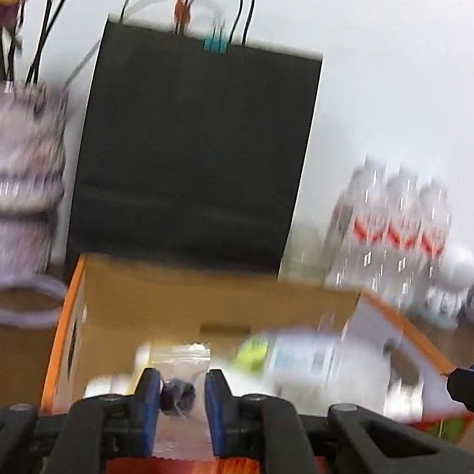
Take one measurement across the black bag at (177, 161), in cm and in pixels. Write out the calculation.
Physical size ~ 25.2 cm
Edges: (81, 145), (298, 182)
Size in pixels = sqrt((298 - 81)**2 + (182 - 145)**2) = 220 px
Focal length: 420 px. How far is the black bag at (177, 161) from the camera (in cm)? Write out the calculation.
Depth = focal length * physical size / size in pixels = 420 * 25.2 / 220 = 48.1 cm
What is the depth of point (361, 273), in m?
0.60
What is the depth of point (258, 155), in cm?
45.4
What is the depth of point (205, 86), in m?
0.43
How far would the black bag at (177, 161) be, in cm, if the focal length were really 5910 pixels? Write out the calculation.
Depth = focal length * physical size / size in pixels = 5910 * 25.2 / 220 = 677.0 cm
